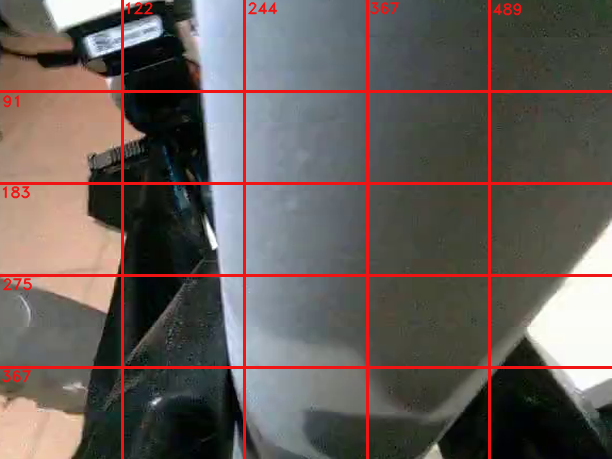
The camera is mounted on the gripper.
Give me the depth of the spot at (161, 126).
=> 10.6 inches
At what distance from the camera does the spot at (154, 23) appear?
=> 9.6 inches
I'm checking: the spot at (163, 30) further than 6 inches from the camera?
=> yes
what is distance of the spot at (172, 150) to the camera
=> 10.5 inches
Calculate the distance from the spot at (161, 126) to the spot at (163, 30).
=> 2.3 inches
